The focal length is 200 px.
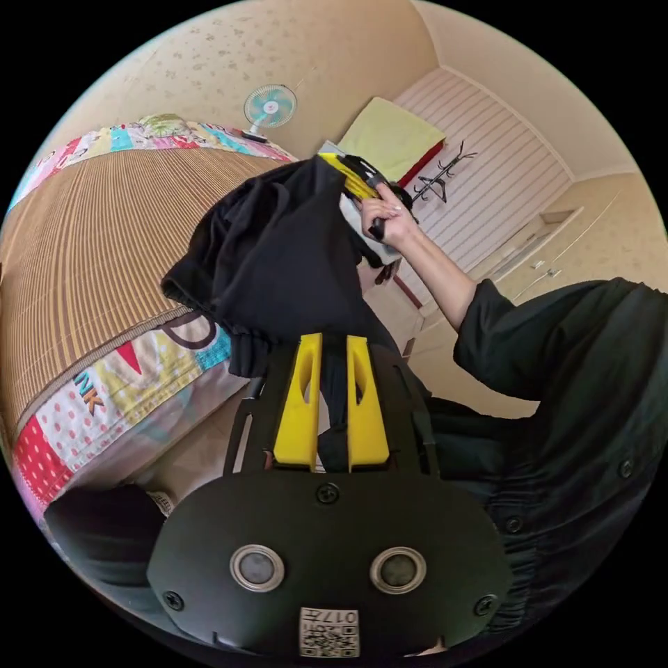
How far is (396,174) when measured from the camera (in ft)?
5.674

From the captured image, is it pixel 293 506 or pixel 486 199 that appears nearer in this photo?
pixel 293 506

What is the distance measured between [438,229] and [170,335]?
2.876m

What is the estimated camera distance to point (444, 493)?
4.4cm

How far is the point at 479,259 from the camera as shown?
2.106 metres

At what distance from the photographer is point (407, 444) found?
0.211ft

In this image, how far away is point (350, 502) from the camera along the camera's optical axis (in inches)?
1.73

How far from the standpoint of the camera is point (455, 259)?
2.252 metres

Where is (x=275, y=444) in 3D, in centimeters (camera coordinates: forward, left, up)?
(6.4, 2.3, -3.7)

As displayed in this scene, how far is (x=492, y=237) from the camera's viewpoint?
1.851 meters

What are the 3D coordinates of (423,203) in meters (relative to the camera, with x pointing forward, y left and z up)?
(2.017, -1.109, 1.772)

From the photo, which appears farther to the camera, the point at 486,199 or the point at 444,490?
the point at 486,199

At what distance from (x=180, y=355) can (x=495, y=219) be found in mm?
3098

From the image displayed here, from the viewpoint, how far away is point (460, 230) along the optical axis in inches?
79.25

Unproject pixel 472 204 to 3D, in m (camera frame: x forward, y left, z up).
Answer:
(1.753, -1.691, 1.711)

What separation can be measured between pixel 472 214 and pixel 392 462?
9.668ft

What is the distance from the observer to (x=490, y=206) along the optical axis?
5.376 ft

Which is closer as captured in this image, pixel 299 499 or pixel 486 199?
pixel 299 499

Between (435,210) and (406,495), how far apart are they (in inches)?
114.06

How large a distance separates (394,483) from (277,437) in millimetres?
44

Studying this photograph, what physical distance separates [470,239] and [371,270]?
7.172 ft
